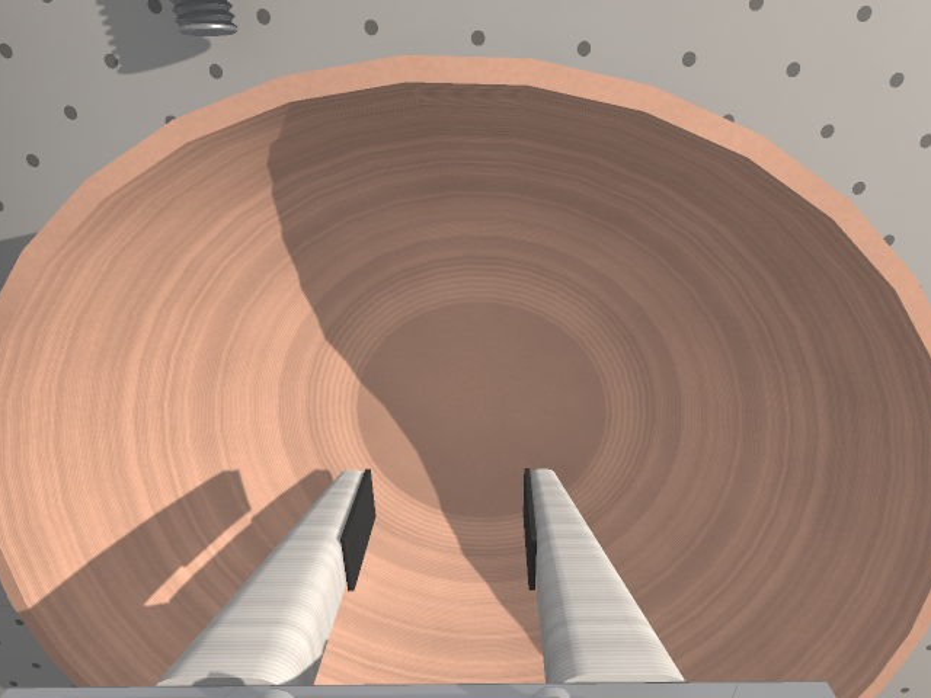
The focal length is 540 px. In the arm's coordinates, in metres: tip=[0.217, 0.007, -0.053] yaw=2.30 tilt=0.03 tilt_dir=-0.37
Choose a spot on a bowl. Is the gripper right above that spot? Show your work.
Bowl: pixel (461, 361)
Where the gripper would land: (462, 401)
Offset right in the picture ≈ 0.001 m
Offset up in the picture ≈ 0.013 m
Picture right, in the arm's axes = (cos(yaw), sin(yaw)) = (cos(2.30), sin(2.30)) = (-0.666, 0.746)
Picture up, in the arm's axes = (-sin(yaw), cos(yaw)) = (-0.746, -0.666)
Move = offset right * picture right + offset up * picture up = 0.001 * (-0.666, 0.746) + 0.013 * (-0.746, -0.666) = (-0.010, -0.008) m
Target = tip + move = (0.217, 0.007) + (-0.010, -0.008) = (0.207, -0.001) m
Length of the move = sqrt((-0.010)^2 + (-0.008)^2) = 0.013 m
Lined up (within 0.02 m)? 0.013 < 0.02, so yes
